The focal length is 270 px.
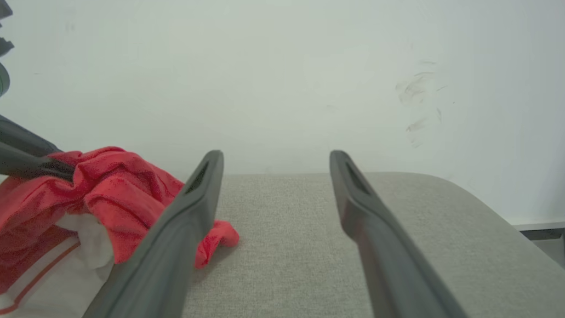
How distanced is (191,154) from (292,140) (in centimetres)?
24.6

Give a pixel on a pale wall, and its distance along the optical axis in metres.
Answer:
[274, 58], 0.556 metres

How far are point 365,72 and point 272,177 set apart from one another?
1.046 feet

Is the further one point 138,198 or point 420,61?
point 420,61

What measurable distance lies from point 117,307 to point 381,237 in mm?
64

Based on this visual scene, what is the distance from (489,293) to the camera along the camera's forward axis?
26.1cm

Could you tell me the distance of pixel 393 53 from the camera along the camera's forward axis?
1.854ft

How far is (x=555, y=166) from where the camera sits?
712 mm

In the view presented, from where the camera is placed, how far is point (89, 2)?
0.490 meters

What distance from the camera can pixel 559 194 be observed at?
0.753 m

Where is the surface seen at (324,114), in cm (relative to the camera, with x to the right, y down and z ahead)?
(9.5, -10.3, 61.4)

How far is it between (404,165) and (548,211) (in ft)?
1.642

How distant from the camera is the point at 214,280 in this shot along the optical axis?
257mm

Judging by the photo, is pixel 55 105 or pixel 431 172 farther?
pixel 431 172

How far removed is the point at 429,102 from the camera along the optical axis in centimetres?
61.5

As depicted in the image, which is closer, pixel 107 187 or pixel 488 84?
pixel 107 187

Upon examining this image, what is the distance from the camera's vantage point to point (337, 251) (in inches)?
11.74

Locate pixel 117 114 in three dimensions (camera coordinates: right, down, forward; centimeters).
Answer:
(-37.9, -10.2, 58.8)
